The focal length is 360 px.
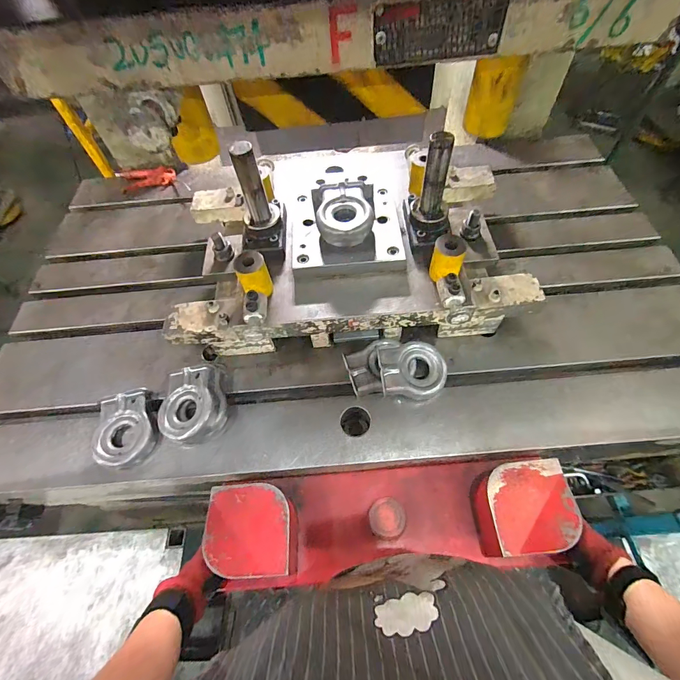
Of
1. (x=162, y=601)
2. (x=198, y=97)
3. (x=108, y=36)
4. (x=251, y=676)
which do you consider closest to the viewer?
(x=251, y=676)

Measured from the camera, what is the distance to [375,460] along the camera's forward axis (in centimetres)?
59.0

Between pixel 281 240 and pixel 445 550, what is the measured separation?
0.587 metres

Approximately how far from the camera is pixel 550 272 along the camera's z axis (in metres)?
0.739

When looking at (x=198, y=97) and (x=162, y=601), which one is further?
(x=162, y=601)

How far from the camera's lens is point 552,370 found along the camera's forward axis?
639mm

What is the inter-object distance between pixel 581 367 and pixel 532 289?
0.541ft

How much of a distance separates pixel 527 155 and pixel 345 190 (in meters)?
0.707

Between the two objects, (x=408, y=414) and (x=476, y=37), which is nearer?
(x=476, y=37)

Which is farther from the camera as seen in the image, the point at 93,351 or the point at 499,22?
the point at 93,351

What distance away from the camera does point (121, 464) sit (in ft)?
1.944

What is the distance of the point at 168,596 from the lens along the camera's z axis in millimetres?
457

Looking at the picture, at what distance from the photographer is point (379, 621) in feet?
0.831

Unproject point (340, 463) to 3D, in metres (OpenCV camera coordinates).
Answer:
(0.002, 0.198, 0.584)

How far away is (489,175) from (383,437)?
1.994ft

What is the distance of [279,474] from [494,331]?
457 millimetres

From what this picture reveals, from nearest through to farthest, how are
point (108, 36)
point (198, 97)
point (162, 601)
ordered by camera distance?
point (108, 36), point (198, 97), point (162, 601)

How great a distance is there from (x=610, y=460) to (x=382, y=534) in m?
0.585

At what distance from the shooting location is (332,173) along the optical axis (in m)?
0.955

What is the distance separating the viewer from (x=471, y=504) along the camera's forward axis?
23.41 inches

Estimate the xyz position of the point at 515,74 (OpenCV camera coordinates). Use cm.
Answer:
(17.3, -26.2, 34.8)

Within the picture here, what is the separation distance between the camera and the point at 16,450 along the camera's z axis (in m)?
0.619

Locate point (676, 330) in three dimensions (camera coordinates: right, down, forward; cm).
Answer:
(64.9, -1.9, 68.3)
